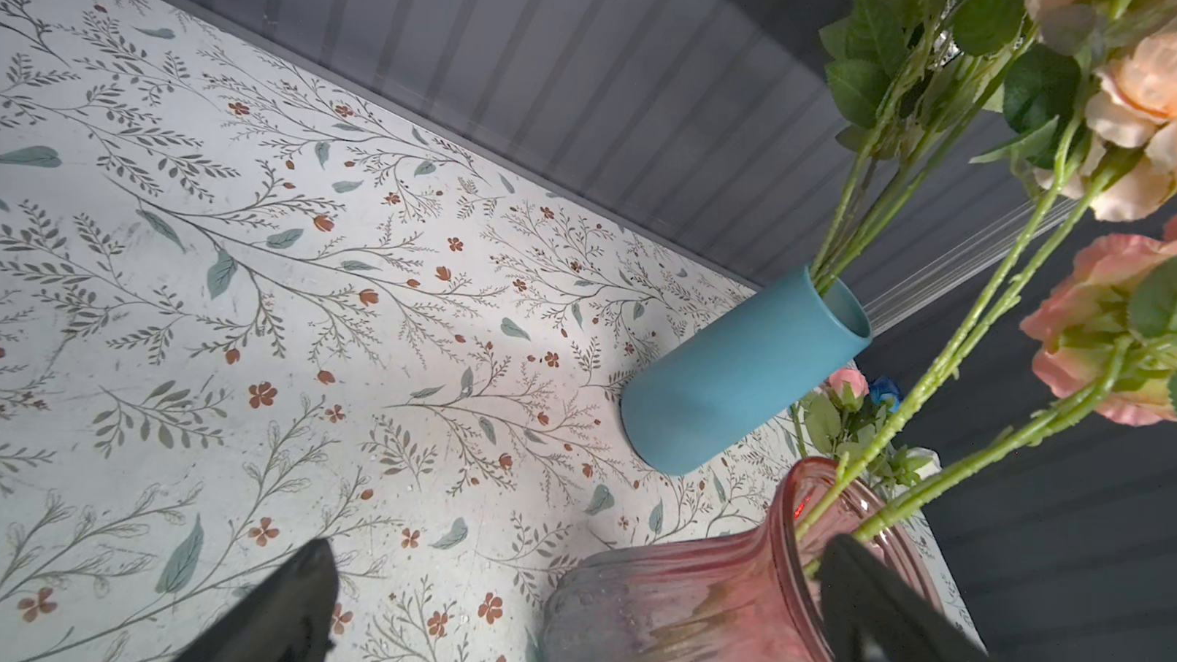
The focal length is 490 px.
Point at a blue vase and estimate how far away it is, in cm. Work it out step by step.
Location: (760, 358)
Endpoints: (632, 445), (852, 295)
Apparent span = sqrt((852 - 632)^2 + (445 - 295)^2) = 266 px
Actual span: about 22.1 cm
Depth = focal length * actual span / apparent span = 490 * 22.1 / 266 = 40.7 cm
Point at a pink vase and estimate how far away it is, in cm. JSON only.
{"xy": [682, 631], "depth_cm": 24.9}
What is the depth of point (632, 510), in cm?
42.7
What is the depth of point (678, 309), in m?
0.64
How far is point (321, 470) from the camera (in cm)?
31.3
